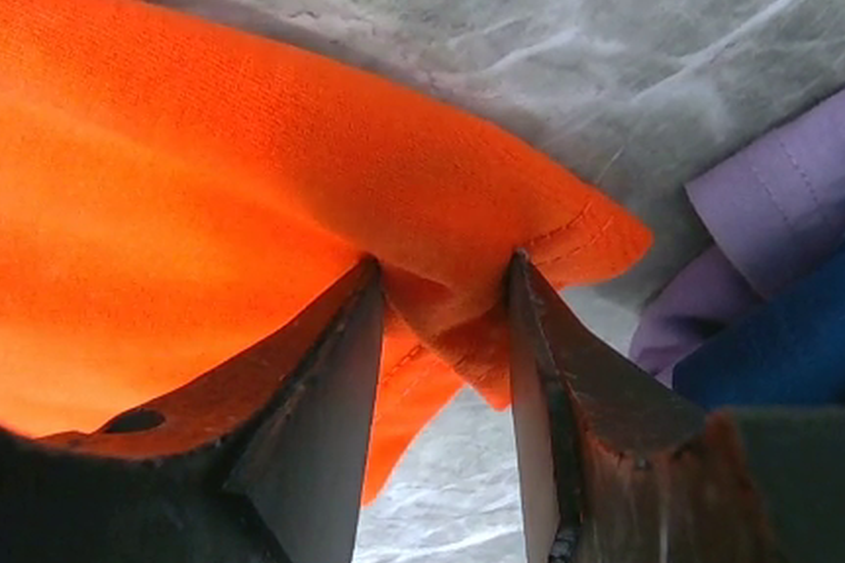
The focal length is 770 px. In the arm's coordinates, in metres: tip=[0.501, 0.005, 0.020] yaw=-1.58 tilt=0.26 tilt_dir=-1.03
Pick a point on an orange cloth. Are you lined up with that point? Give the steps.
Orange cloth: at (91, 185)
Spot straight below the gripper: (442, 276)
Offset right in the picture ≈ -0.056 m
Offset up in the picture ≈ 0.028 m
Picture right, in the arm's axes = (cos(yaw), sin(yaw)) = (cos(-1.58), sin(-1.58)) = (-0.009, -1.000)
Picture up, in the arm's axes = (-sin(yaw), cos(yaw)) = (1.000, -0.009)
Move = offset right · picture right + offset up · picture up = -0.056 · (-0.009, -1.000) + 0.028 · (1.000, -0.009) = (0.029, 0.056) m
Target = tip + move = (0.501, 0.005) + (0.029, 0.056) = (0.530, 0.061) m
Length of the move = √(0.029² + 0.056²) = 0.063 m
Lined up (within 0.02 m)? 0.063 ≥ 0.02, so no
